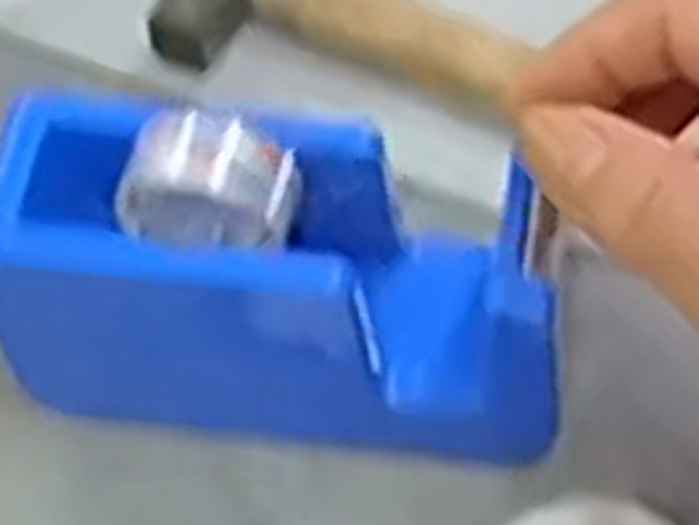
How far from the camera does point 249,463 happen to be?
0.454m

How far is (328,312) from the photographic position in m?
0.394

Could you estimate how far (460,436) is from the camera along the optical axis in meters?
0.425

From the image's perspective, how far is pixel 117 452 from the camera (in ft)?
1.500

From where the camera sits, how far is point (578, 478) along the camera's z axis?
0.443m

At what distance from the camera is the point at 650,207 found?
325 millimetres

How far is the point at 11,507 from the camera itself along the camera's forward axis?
0.454 m

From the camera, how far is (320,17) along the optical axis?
0.496 m

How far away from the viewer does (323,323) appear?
39.7 cm
